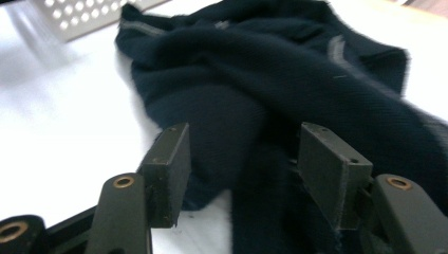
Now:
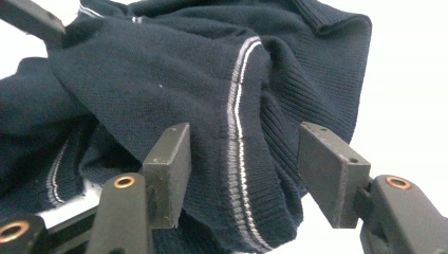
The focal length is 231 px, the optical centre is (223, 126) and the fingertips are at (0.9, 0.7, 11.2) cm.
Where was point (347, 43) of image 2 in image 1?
[383, 76]
